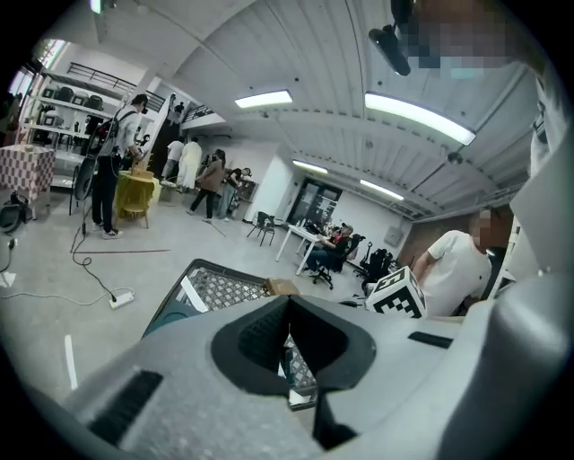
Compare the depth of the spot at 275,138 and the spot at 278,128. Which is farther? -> spot at 275,138
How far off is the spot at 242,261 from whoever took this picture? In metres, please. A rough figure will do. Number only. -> 2.1
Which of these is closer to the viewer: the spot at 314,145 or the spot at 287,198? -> spot at 314,145
